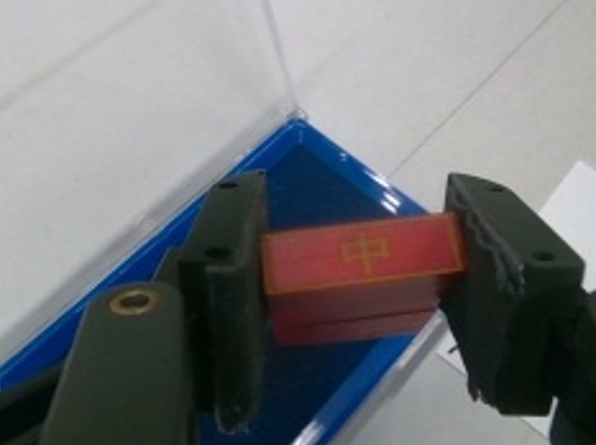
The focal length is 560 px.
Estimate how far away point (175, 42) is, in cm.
23.3
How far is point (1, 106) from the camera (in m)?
0.212
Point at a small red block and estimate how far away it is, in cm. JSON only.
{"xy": [359, 277], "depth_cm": 9.7}
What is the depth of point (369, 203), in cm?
18.9
